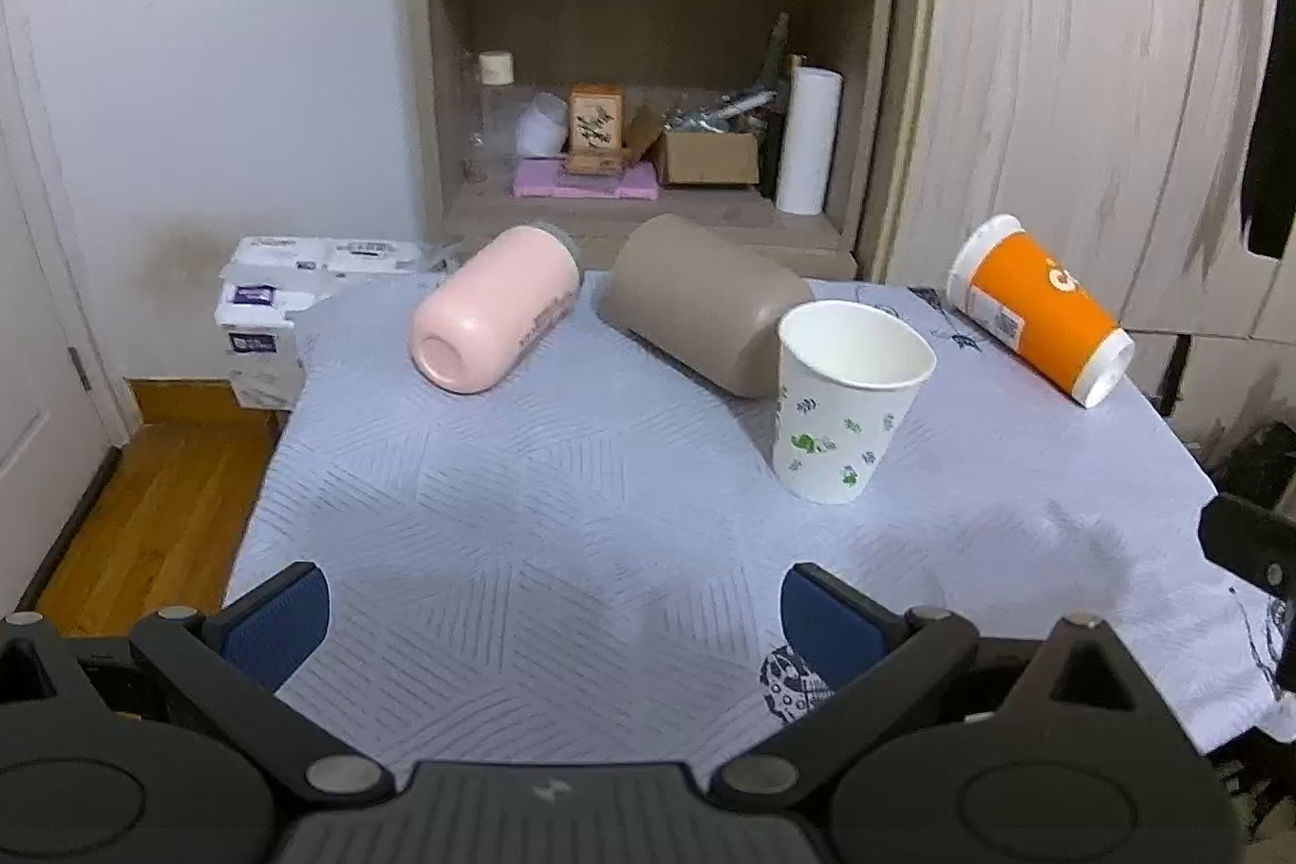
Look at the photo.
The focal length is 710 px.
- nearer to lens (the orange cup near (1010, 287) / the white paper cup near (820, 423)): white paper cup
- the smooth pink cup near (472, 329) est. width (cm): 5.7
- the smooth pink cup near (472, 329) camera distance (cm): 36.1
